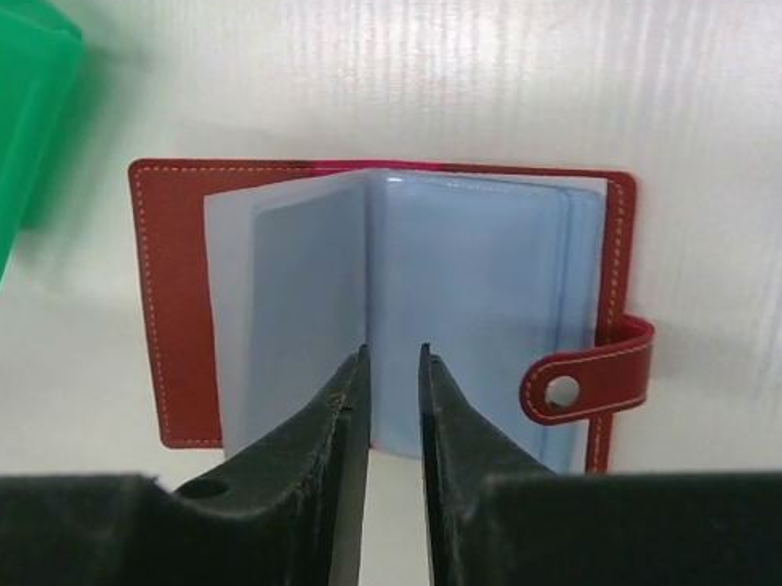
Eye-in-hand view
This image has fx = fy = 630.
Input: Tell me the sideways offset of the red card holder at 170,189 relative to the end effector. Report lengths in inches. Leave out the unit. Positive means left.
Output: 3.0
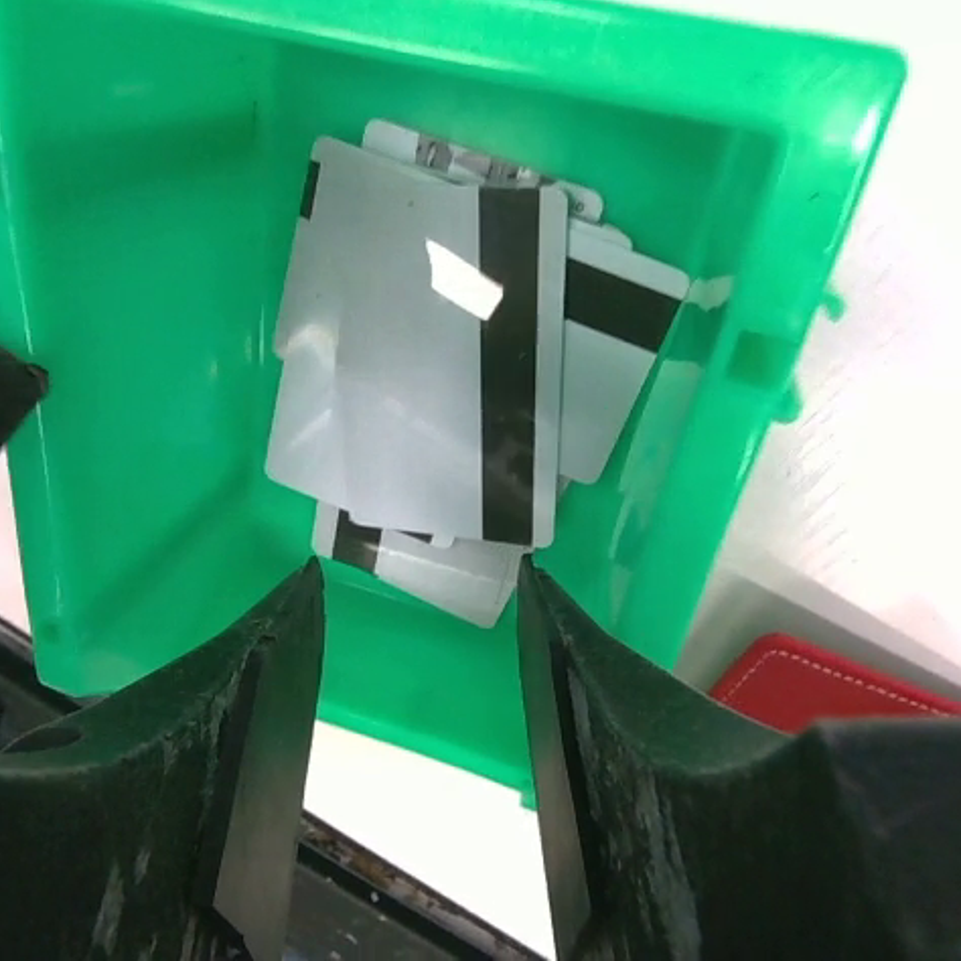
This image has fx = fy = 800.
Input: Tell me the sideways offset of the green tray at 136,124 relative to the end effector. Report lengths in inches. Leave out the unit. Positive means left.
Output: 1.9
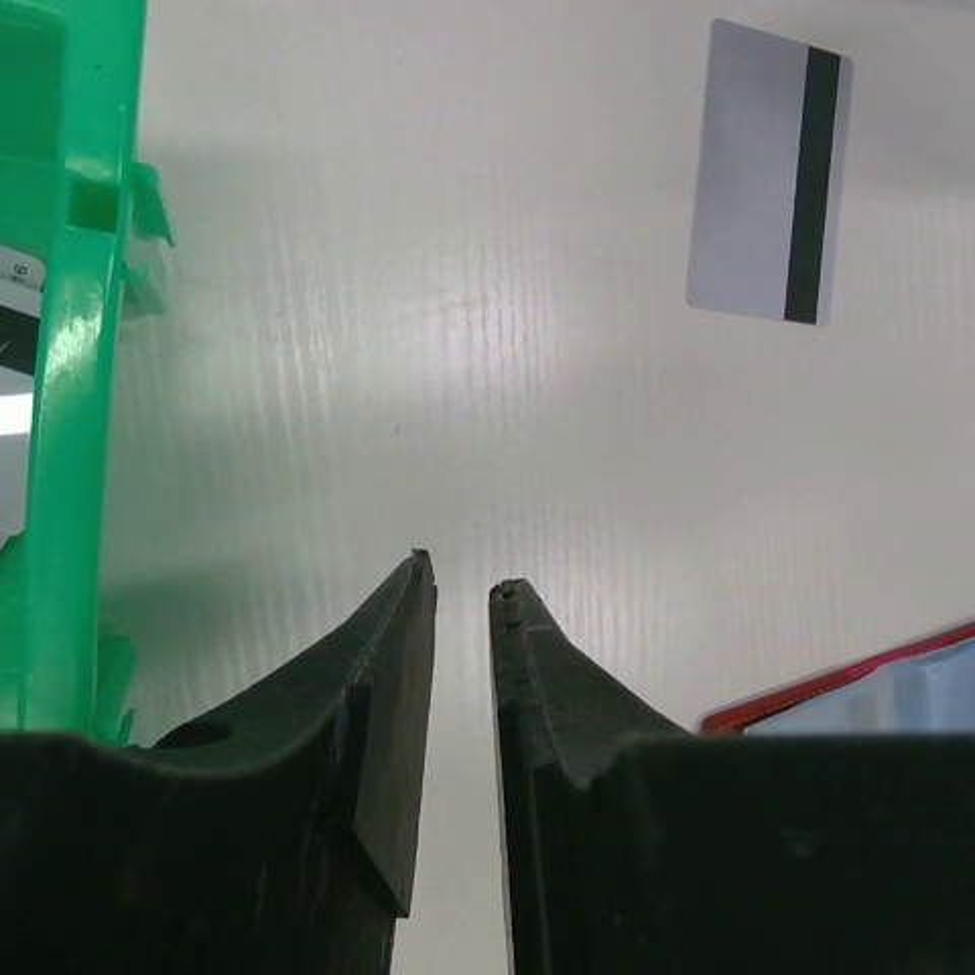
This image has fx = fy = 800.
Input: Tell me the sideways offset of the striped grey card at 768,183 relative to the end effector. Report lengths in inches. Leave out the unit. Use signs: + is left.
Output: -3.6
